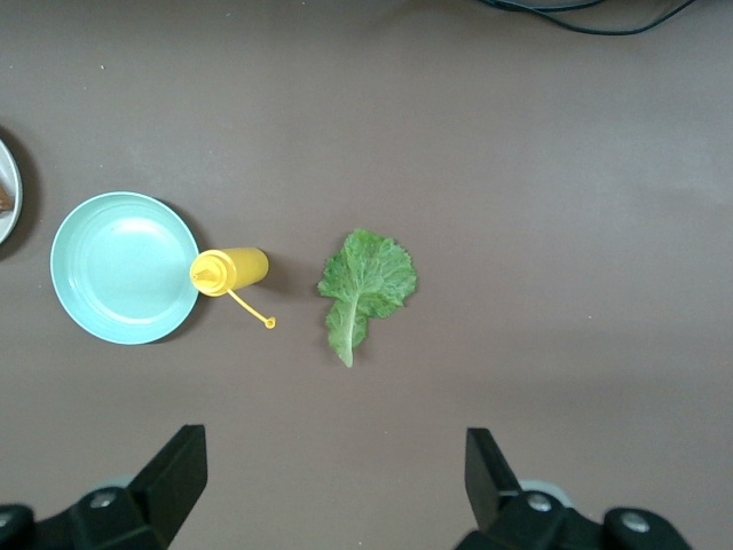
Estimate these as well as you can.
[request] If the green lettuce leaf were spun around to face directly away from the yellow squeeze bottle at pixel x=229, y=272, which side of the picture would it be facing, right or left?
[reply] right
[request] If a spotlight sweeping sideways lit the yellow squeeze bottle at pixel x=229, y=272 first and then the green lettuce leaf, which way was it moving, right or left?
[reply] right
